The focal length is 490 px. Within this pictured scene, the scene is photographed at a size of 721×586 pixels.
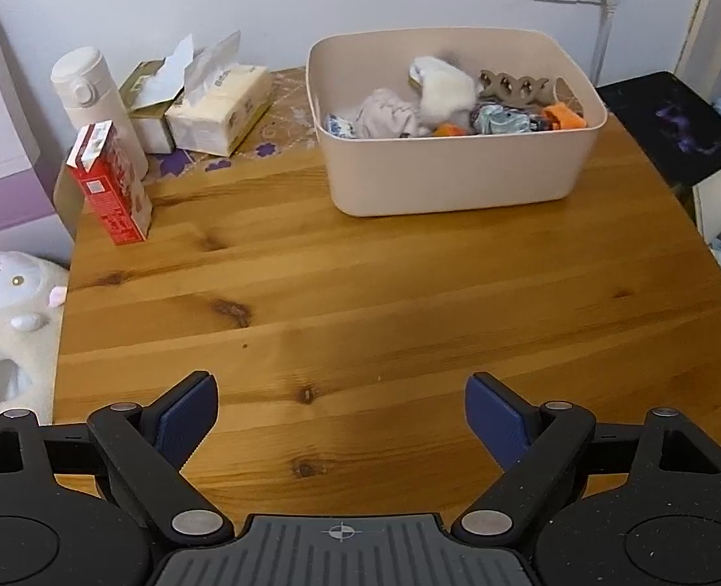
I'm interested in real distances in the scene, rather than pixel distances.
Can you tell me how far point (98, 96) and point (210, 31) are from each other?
233 millimetres

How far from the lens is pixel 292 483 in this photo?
37.5 cm

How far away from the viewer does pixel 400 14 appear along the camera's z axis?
63.8 cm

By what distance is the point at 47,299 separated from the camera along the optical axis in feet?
1.877

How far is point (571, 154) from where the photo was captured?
44.1 cm

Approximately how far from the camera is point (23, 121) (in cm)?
55.6

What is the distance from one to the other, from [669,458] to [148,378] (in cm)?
43.3

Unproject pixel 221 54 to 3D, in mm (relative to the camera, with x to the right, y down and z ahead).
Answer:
(-170, -292, 536)

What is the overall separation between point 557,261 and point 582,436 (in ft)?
1.404

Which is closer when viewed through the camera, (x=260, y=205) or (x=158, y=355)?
(x=158, y=355)

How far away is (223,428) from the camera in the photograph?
0.401m

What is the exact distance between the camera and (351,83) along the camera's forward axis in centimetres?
56.3

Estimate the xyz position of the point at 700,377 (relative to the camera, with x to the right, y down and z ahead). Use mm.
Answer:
(341, 89, 402)

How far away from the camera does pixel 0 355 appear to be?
1.721 ft

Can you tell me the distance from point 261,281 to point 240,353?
0.079m

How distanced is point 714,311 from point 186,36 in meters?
0.760

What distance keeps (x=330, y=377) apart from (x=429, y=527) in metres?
0.365

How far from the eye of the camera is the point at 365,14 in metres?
0.627

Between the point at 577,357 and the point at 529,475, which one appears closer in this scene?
the point at 529,475

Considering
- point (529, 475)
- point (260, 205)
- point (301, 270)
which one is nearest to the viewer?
point (529, 475)

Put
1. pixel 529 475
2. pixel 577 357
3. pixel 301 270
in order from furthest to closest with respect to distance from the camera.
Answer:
pixel 301 270
pixel 577 357
pixel 529 475

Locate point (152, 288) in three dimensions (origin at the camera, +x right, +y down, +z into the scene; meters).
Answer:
(-0.216, -0.004, 0.479)
